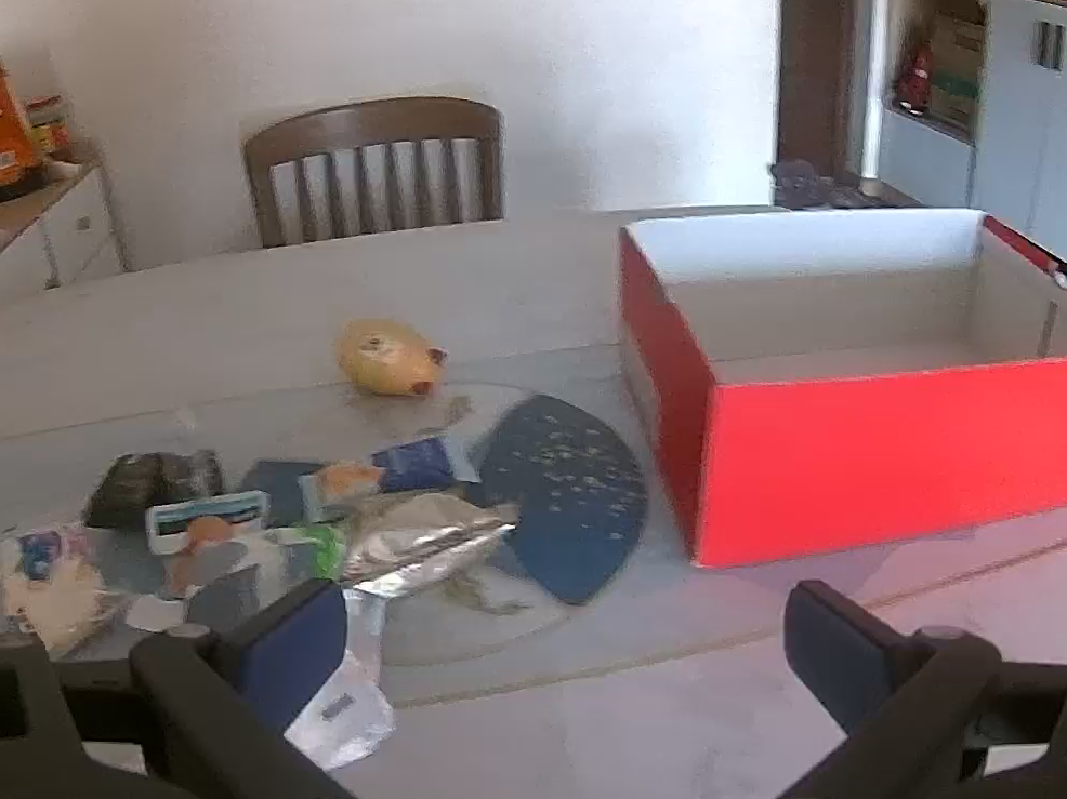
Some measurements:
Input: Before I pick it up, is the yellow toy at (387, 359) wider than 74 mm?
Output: no
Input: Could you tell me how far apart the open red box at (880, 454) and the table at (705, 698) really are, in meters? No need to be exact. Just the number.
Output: 0.14
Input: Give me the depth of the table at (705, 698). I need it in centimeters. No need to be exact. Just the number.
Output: 33
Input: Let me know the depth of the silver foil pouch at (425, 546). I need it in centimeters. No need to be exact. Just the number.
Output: 36
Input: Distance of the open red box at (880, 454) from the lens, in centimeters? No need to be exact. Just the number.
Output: 37
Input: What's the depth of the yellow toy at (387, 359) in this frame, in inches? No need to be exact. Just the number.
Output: 20
